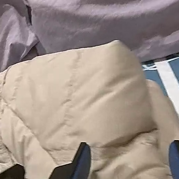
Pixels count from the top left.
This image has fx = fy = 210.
Let me check the distance from the jacket located at (68, 104) to the point at (58, 97). In centimetres, please. Reply in plain English.
Answer: Just about 1.5 centimetres.
Find the depth of the jacket located at (68, 104). In centimetres, please. Reply in plain English.
Answer: Roughly 17.7 centimetres.
The point at (173, 73) or the point at (58, 106), farther from camera? Reply in plain English.
Answer: The point at (173, 73) is further away.
